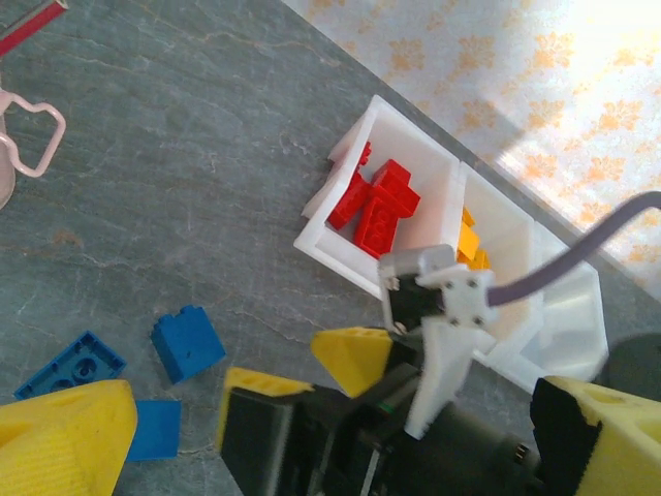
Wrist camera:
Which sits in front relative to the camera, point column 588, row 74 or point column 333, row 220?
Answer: point column 333, row 220
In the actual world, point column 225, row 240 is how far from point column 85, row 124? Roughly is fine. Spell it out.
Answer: six inches
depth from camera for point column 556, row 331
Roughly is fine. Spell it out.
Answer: twenty inches
